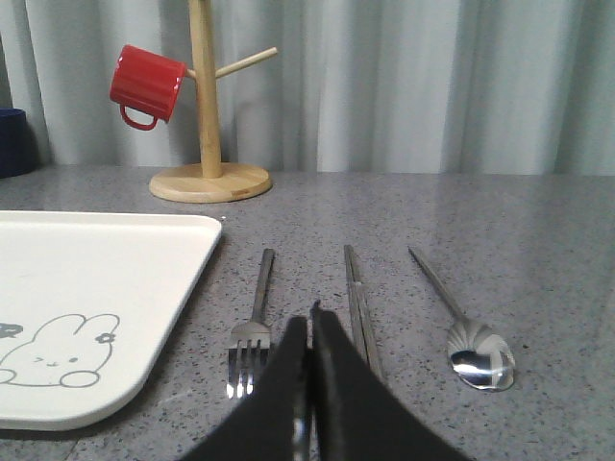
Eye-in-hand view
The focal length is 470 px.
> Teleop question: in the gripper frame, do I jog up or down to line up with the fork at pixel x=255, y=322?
The gripper should go down.
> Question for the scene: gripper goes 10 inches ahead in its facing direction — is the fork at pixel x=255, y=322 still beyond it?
No.
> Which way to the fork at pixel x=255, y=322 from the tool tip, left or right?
It's left for the fork at pixel x=255, y=322.
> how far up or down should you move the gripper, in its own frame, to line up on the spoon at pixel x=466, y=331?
It's 3.9 inches down in the gripper's frame.
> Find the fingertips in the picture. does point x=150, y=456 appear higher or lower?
Point x=150, y=456 is lower in the picture.
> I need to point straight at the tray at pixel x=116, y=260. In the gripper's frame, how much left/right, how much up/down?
It's 6.3 inches to the left and 3.9 inches down in the gripper's frame.
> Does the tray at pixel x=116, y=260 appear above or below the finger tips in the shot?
The tray at pixel x=116, y=260 appears above the finger tips in the shot.
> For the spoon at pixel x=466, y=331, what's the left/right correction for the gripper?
Roughly 3.8 inches to the right.
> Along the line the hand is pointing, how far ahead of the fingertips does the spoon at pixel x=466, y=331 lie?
6.1 inches.
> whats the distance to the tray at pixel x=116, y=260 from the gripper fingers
Around 12.6 inches, I'd say.
